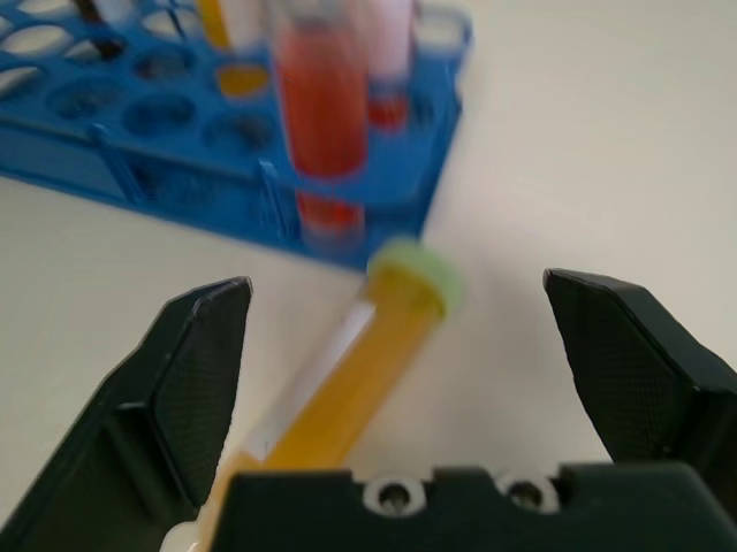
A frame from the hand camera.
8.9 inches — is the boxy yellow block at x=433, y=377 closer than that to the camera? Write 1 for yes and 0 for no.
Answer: no boxy yellow block in this image
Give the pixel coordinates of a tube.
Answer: x=351, y=374
